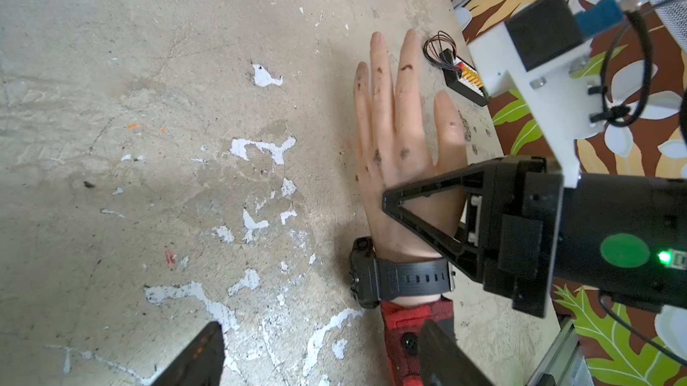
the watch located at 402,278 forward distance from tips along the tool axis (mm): 85
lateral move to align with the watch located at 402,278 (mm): right: 56
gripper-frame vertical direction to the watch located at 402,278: down
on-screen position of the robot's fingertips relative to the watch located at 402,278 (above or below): below
